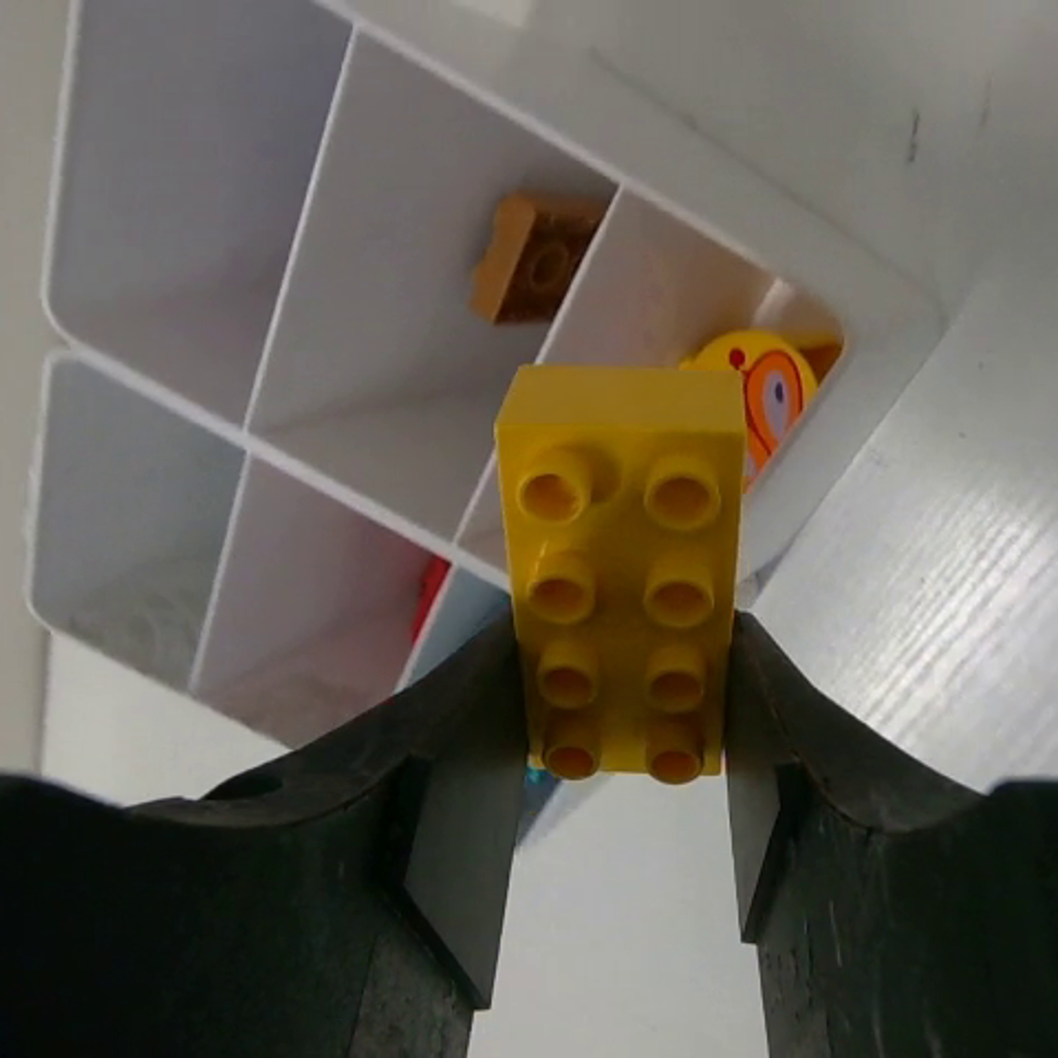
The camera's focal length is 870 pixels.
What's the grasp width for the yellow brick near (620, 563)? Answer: roughly 3.1 centimeters
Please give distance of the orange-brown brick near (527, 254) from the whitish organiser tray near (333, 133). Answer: 5.6 centimeters
